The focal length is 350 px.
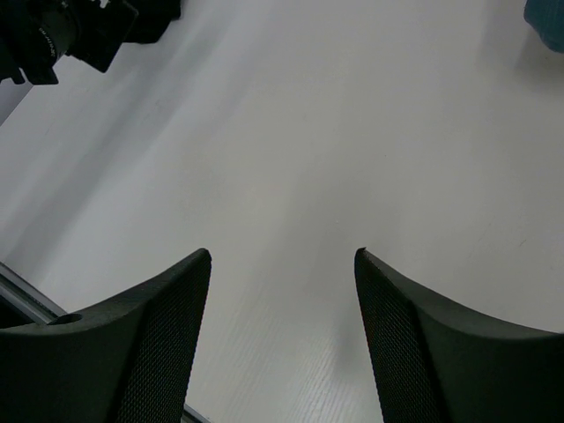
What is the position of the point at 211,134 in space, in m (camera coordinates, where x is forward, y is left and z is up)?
(0.492, 0.106, 0.114)

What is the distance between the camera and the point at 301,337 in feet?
1.149

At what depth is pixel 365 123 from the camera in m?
0.429

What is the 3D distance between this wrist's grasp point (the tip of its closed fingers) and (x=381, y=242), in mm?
239

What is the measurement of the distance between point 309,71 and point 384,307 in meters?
0.447

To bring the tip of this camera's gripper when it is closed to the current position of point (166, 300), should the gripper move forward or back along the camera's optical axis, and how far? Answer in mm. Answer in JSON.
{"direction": "back", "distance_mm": 54}

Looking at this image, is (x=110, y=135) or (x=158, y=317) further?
(x=110, y=135)

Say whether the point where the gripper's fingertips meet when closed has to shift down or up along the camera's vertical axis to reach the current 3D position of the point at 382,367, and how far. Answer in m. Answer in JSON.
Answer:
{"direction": "down", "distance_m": 0.032}

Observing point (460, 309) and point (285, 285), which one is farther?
point (285, 285)

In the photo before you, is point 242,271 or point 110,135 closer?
point 242,271

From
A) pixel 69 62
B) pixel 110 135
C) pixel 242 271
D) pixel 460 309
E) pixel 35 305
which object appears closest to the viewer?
pixel 460 309

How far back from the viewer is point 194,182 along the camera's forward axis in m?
0.466

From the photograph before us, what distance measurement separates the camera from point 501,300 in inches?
12.38

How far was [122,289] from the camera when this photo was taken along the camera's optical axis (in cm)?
43.1

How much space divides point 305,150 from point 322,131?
0.111 feet

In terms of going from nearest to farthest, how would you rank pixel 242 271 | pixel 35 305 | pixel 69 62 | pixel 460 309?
1. pixel 460 309
2. pixel 242 271
3. pixel 35 305
4. pixel 69 62

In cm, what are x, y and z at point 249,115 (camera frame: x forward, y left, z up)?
(48.6, 5.1, 13.9)

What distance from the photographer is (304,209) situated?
1.331 feet

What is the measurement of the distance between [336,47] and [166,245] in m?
0.364

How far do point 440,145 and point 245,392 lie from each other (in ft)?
1.113

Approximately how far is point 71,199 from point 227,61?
0.322 m

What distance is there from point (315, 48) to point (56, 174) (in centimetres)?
45.4

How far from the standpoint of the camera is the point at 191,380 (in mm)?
363

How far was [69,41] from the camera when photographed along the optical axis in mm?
393

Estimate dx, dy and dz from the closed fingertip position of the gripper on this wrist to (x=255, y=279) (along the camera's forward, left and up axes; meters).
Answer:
(0.238, 0.034, -0.057)

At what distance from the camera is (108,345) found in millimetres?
65

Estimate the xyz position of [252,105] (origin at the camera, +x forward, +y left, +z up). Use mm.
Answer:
(493, 48, 156)
